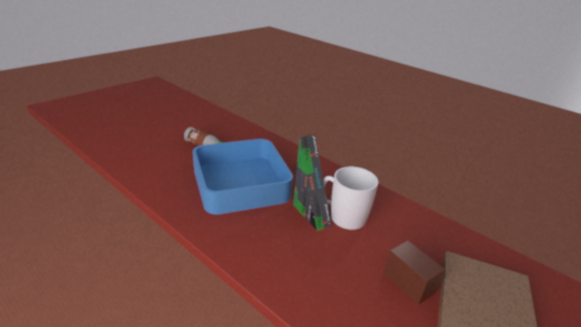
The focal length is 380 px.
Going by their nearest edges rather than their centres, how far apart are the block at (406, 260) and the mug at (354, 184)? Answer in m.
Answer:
Approximately 0.12m.
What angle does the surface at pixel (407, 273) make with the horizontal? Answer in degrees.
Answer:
Approximately 90°.
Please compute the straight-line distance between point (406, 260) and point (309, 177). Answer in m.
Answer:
Approximately 0.27m.
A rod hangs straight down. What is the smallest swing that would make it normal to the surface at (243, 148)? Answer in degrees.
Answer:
Approximately 90°.
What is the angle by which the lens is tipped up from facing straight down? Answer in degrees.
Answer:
Approximately 58°.
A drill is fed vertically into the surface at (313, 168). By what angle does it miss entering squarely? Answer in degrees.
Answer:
Approximately 61°.
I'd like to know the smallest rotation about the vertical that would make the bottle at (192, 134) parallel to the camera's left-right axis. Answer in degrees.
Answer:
Approximately 33°.
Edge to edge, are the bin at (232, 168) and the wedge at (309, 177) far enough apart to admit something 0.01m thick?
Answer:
Yes.
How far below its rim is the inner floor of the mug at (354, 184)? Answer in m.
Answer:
Approximately 0.11m.
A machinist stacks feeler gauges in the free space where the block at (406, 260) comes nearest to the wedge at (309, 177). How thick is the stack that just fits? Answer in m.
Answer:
Approximately 0.17m.
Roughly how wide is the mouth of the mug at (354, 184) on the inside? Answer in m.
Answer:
Approximately 0.09m.
